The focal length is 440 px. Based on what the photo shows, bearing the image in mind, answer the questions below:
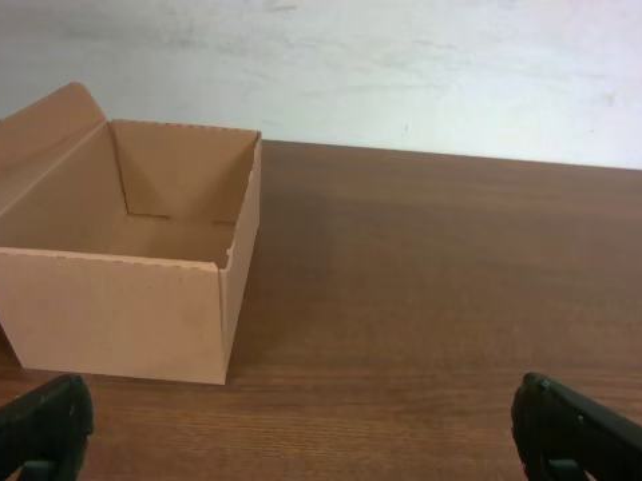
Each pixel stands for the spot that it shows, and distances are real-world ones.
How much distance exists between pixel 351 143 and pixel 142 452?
482 mm

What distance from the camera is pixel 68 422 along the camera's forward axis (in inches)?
3.36

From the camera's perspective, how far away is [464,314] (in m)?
0.37

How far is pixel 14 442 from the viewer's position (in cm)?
6.9

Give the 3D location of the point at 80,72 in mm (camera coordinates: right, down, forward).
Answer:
(-318, -222, 560)

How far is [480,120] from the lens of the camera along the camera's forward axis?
607 millimetres

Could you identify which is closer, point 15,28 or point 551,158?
point 15,28

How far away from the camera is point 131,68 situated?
21.99 inches

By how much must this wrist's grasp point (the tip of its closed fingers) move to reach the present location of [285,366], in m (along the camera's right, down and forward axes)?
(-0.021, 0.055, 0.209)

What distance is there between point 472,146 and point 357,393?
45.4cm

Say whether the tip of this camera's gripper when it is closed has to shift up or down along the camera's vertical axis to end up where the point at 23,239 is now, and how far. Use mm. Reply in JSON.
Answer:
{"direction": "up", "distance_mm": 34}

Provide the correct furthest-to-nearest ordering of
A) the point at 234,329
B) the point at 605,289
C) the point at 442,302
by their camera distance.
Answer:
the point at 605,289, the point at 442,302, the point at 234,329

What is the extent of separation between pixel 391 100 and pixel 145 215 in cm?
35.4

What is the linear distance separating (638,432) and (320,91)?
56.4 cm

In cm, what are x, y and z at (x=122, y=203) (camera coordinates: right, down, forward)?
(-19.4, -3.6, 41.6)

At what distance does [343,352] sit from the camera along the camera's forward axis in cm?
32.0

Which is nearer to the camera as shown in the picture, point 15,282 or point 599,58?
point 15,282

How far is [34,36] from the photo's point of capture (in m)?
0.53

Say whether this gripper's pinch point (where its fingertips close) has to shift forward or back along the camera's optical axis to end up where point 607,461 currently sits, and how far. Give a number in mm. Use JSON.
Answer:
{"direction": "back", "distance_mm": 26}

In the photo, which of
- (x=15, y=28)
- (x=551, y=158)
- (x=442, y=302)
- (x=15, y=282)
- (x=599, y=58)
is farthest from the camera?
(x=551, y=158)

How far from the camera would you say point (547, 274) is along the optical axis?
1.387 ft

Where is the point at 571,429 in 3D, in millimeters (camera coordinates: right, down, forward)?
(44, 33, 77)

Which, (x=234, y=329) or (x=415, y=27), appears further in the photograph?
(x=415, y=27)

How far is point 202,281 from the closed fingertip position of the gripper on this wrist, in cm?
14.8

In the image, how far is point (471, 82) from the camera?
1.894 ft

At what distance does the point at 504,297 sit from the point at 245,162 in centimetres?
26.1

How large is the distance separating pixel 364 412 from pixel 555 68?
0.52m
